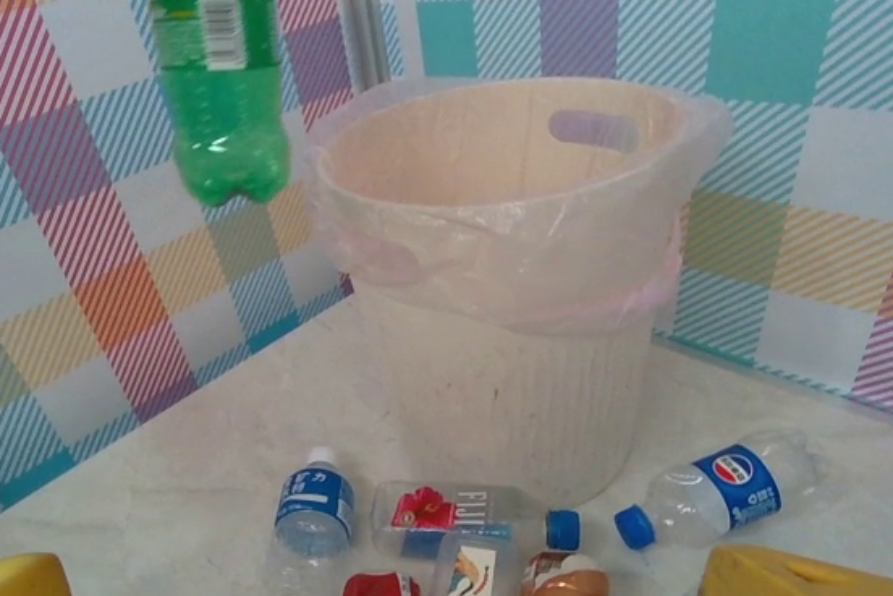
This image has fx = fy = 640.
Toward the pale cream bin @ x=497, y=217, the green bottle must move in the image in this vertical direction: down.
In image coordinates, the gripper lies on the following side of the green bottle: right.
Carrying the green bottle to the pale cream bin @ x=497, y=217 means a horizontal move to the right in the frame.
